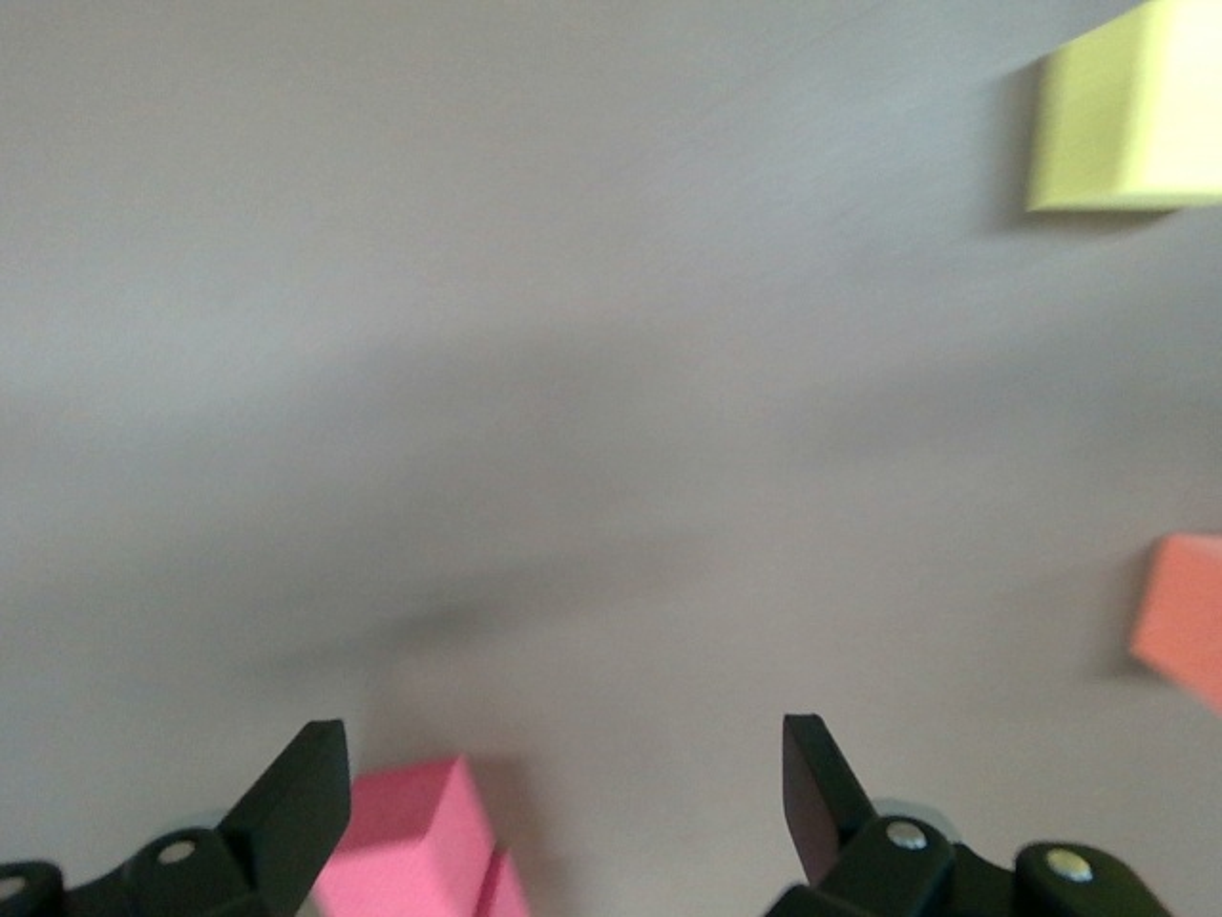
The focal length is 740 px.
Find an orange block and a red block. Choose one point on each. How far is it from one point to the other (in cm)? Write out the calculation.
Orange block: at (1177, 639), depth ≈ 33.0 cm
Red block: at (413, 854), depth ≈ 33.0 cm
Offset in the image plane ≈ 35.7 cm
Depth offset = 33.0 - 33.0 = 0.0 cm
Total distance = √(offset in the image plane² + depth offset²) = √(35.7² + 0.0²) = 35.7 cm
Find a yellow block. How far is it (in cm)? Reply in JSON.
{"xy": [1131, 96], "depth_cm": 25.7}
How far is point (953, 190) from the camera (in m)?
0.307
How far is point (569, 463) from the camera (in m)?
0.343
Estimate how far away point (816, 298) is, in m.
0.320
